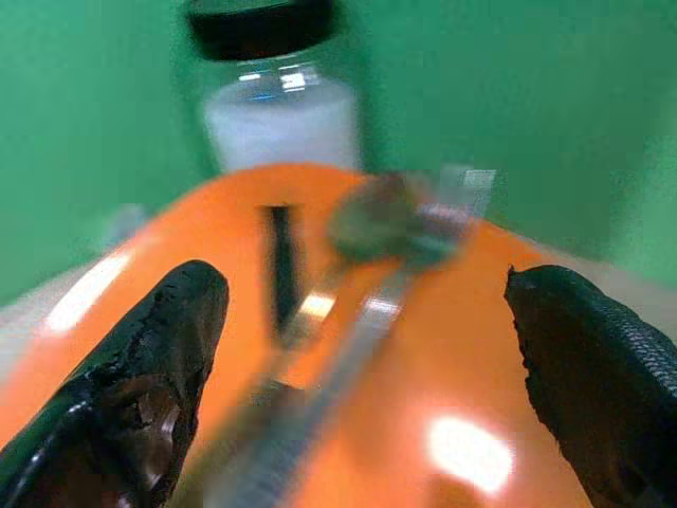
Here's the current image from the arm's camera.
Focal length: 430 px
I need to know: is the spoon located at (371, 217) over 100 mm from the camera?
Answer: Yes
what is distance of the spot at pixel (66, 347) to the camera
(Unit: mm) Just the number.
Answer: 179
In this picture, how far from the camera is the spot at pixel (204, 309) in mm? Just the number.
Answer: 86
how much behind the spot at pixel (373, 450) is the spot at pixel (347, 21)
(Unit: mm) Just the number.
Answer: 149
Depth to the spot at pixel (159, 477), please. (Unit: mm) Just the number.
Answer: 65
